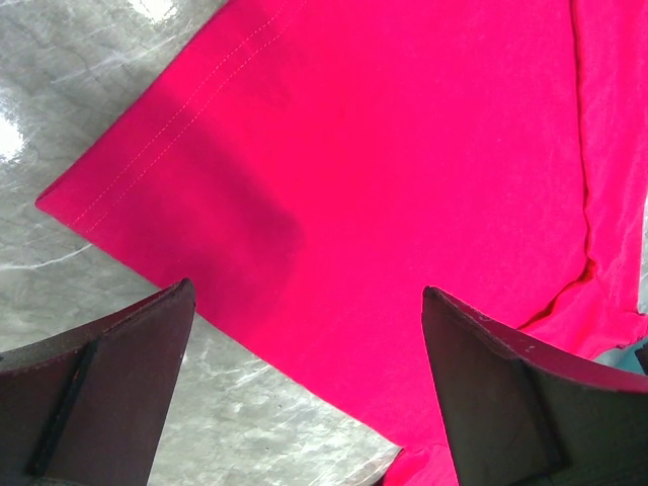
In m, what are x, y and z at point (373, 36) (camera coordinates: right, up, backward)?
(0.026, 0.105, -0.199)

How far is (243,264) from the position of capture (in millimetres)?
223

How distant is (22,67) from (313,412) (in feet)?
0.928

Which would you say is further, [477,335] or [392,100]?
[392,100]

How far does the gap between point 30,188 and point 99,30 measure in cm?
6.9

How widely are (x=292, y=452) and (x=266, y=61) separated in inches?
11.56

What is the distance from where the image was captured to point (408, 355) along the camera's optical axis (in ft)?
1.123

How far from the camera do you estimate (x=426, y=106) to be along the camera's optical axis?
23.4 centimetres

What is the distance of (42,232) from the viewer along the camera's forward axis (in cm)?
17.0

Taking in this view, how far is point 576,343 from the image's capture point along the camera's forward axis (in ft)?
1.627

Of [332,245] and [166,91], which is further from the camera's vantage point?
[332,245]

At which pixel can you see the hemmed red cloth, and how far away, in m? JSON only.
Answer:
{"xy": [385, 182], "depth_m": 0.245}

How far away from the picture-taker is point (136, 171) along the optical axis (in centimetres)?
17.6

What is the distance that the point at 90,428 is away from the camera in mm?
84

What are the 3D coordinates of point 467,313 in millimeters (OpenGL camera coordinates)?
(41, -19, -112)

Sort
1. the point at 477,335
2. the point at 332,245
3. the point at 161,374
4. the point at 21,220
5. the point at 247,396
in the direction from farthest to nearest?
the point at 247,396 > the point at 332,245 > the point at 21,220 > the point at 161,374 > the point at 477,335

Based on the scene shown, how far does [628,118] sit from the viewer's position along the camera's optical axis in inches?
13.10

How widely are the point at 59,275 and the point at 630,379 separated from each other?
20.8 cm
